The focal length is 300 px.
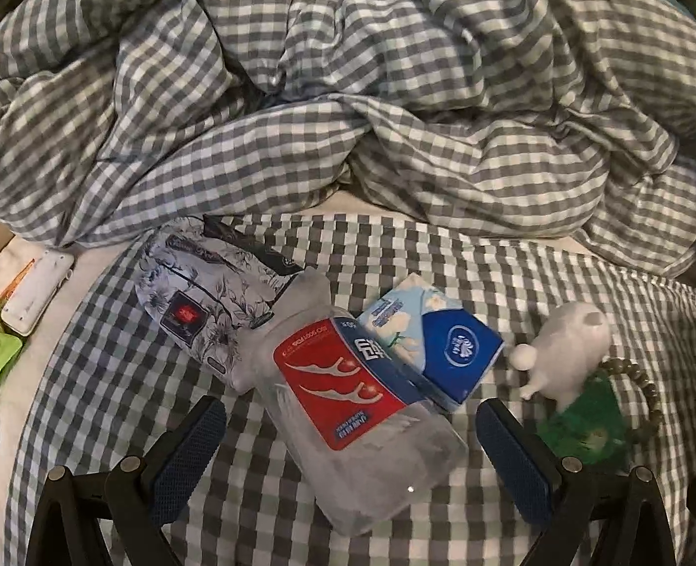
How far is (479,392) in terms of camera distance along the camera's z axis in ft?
0.51

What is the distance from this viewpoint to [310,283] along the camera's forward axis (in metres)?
0.16

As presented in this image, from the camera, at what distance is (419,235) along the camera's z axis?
0.770 feet

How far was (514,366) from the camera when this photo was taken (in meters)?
0.15

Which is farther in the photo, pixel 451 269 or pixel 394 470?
pixel 451 269

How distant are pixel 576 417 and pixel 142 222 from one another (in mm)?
350

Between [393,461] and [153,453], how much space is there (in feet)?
0.25

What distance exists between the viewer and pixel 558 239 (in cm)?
24.6

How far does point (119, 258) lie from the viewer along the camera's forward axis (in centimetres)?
21.1

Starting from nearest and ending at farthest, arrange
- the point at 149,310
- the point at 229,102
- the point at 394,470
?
the point at 394,470 → the point at 149,310 → the point at 229,102

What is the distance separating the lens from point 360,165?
24.5 centimetres

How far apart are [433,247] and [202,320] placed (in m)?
0.17

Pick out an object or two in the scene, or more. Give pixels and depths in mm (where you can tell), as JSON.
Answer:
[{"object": "crushed clear bottle", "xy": [356, 410]}, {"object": "bunched checked duvet", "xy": [411, 98], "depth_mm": 215}, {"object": "blue tissue pack", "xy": [436, 340], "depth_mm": 154}, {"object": "white case", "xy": [35, 290]}, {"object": "patterned pouch", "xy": [203, 290], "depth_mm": 176}, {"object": "white figurine", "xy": [564, 355], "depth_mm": 137}]

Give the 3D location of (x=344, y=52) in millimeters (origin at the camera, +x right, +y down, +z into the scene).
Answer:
(-3, -188, 195)

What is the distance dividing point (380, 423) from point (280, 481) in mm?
71

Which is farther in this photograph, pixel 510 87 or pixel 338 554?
pixel 510 87

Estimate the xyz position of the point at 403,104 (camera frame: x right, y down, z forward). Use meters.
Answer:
(0.046, -0.151, 0.222)

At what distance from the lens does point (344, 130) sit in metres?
0.22
